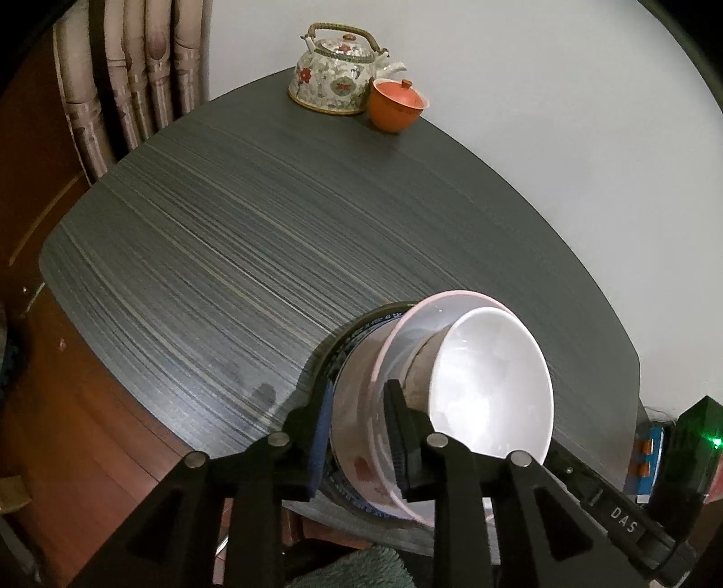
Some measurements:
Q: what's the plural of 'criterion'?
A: The plural is 'criteria'.
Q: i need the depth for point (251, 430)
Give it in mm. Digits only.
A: 201
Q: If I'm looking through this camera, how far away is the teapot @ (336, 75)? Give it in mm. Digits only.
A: 286
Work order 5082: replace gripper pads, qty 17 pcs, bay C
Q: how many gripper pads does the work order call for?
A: It calls for 17 pcs.
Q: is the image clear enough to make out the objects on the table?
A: Yes, the objects on the table are easy to make out.
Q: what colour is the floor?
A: The floor is reddish brown.
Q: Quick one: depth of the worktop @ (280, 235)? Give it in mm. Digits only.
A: 264
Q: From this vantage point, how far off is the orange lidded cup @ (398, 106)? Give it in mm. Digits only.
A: 307
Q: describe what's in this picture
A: A black gripper is over some nested bowls near the edge of a dark streaked table, with a floral teapot and a small lidded pot at the far side.
